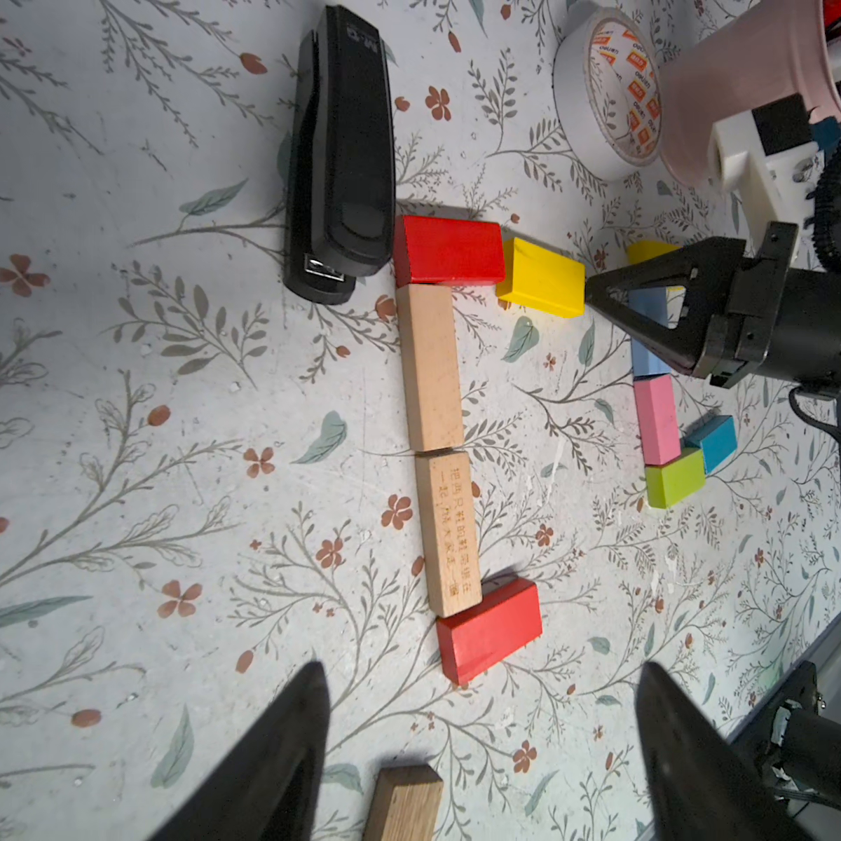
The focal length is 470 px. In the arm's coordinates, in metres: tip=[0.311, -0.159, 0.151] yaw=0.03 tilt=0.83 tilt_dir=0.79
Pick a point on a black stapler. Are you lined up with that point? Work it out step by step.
Black stapler: pixel (345, 145)
Going straight down, the gripper lands at: (287, 565)
Gap right in the image ≈ 0.004 m
Gap up in the image ≈ 0.150 m
Image right, in the arm's axes = (cos(yaw), sin(yaw)) = (cos(0.03), sin(0.03)) = (1.000, 0.030)
Image up, in the arm's axes = (-sin(yaw), cos(yaw)) = (-0.030, 1.000)
Move = gap right × image right + gap up × image up = 0.004 × (1.000, 0.030) + 0.150 × (-0.030, 1.000) = (0.000, 0.150) m
New position = tip + move = (0.311, -0.159) + (0.000, 0.150) = (0.311, -0.009) m
Length of the move = √(0.000² + 0.150²) = 0.150 m
Lined up (within 0.02 m)? 0.150 ≥ 0.02, so no
